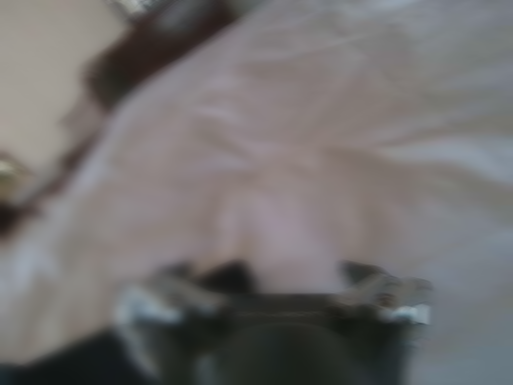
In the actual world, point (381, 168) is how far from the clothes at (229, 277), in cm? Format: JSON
{"result_cm": 15.3}
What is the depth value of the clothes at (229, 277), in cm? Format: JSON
{"result_cm": 25.7}
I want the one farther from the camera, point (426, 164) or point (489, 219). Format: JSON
{"result": "point (426, 164)"}
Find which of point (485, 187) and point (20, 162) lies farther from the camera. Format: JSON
{"result": "point (20, 162)"}
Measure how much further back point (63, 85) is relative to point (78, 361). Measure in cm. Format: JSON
{"result_cm": 313.9}
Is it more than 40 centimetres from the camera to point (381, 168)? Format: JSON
{"result": false}
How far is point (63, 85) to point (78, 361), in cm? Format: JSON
{"result_cm": 393.0}
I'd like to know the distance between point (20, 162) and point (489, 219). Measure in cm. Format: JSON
{"result_cm": 495.3}
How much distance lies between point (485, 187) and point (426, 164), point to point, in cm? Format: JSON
{"result_cm": 4.6}
